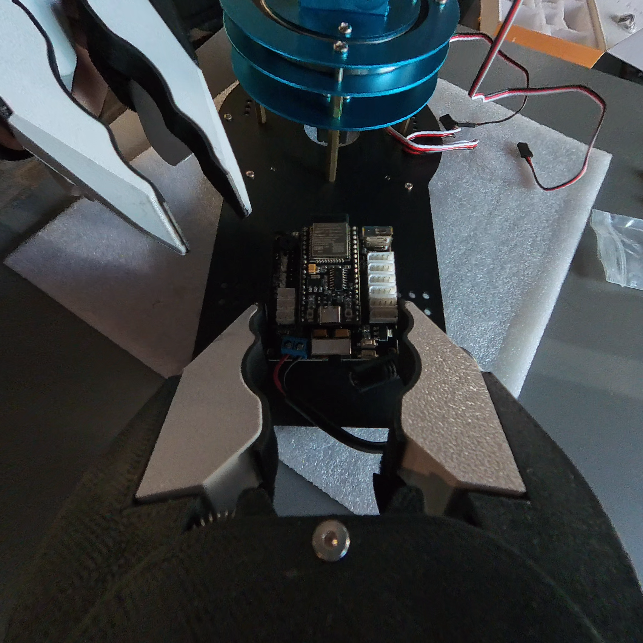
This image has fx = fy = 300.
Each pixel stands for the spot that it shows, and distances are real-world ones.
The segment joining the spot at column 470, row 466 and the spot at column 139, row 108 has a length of 0.210 m.
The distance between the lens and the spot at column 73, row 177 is 0.121 m.
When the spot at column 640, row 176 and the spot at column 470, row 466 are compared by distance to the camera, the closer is the spot at column 470, row 466.
